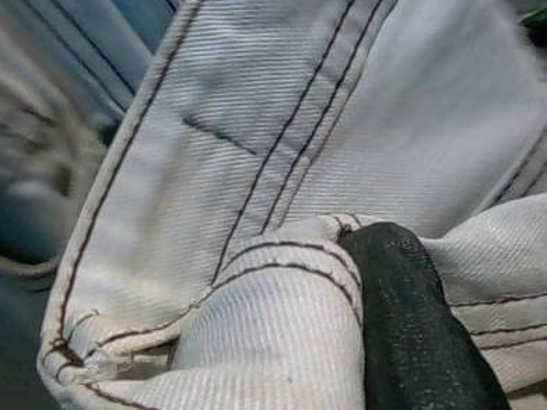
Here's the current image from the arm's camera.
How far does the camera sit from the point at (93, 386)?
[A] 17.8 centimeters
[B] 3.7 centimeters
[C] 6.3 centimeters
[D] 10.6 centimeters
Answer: C
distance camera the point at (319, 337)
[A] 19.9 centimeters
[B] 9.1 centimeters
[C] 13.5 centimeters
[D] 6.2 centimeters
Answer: D
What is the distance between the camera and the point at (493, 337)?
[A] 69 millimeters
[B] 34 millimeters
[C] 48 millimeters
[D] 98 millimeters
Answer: D
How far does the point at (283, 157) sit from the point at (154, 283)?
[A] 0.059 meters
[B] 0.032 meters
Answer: B
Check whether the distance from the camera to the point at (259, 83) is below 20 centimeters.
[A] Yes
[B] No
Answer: A
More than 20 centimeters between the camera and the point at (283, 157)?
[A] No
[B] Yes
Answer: A
